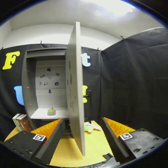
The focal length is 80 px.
If I'm looking through this camera, how far away is the spot at (x=121, y=136)?
63 millimeters
Judging from the image, how far is the spot at (x=101, y=109) from the spot at (x=31, y=72)?
1215 millimeters
Measure how far the spot at (x=121, y=136) and the spot at (x=136, y=75) are from each other.
883 millimeters
Quick one: depth of the spot at (x=101, y=109)?
1239 millimeters
From where this photo was taken, how far away is the spot at (x=116, y=72)?
1024 millimeters
what's the gap in depth from the spot at (x=31, y=72) to the spot at (x=96, y=78)
637 millimeters
How distant is the spot at (x=116, y=72) from the spot at (x=122, y=112)?
674 millimeters
